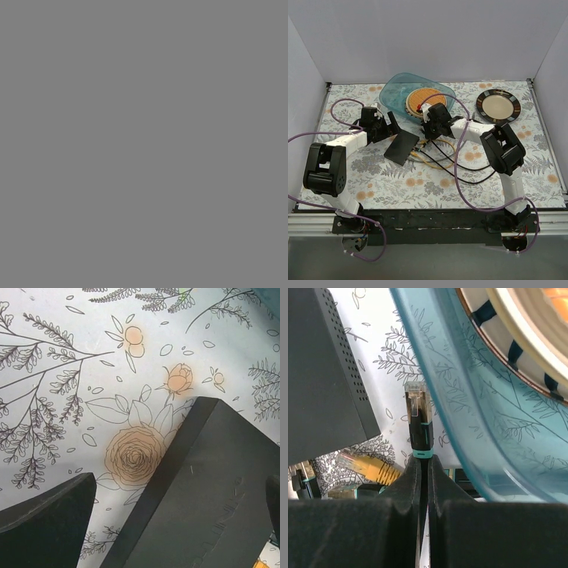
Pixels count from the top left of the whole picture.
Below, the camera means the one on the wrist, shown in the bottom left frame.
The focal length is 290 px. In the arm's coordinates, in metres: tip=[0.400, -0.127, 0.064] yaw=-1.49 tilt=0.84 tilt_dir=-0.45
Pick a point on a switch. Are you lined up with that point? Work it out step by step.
Switch: at (203, 511)
Spot straight below the gripper: (146, 464)
Offset right in the picture ≈ 0.027 m
Offset up in the picture ≈ -0.028 m
Picture right, in the arm's axes = (cos(yaw), sin(yaw)) = (cos(-1.49), sin(-1.49)) = (0.081, -0.997)
Picture up, in the arm's axes = (-sin(yaw), cos(yaw)) = (0.997, 0.081)
Move = offset right × picture right + offset up × picture up = 0.027 × (0.081, -0.997) + (-0.028) × (0.997, 0.081) = (-0.026, -0.029) m
Goal = tip + move = (0.400, -0.127) + (-0.026, -0.029) = (0.374, -0.156) m
Distance to move = √((-0.026)² + (-0.029)²) = 0.039 m
Lined up (within 0.02 m)? 0.039 ≥ 0.02, so no
